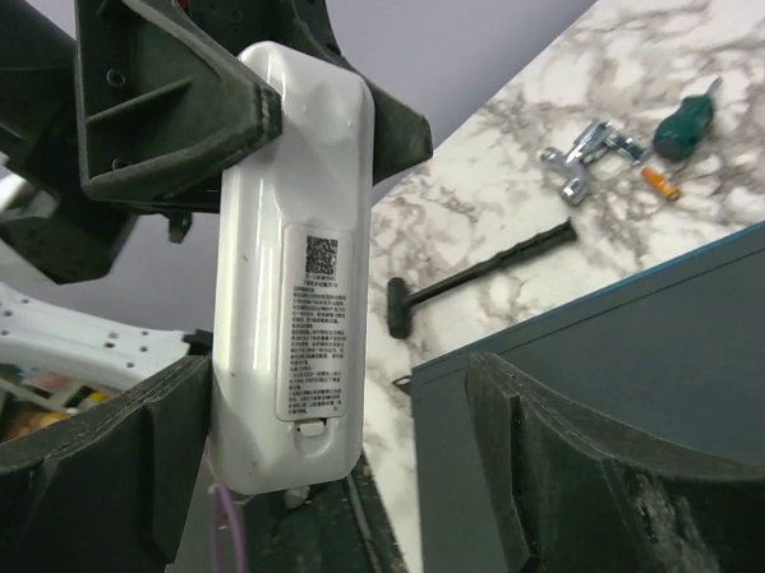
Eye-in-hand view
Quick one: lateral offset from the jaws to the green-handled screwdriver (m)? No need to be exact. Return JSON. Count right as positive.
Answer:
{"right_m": 0.28}
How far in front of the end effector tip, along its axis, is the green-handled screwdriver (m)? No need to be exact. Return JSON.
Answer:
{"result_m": 0.29}
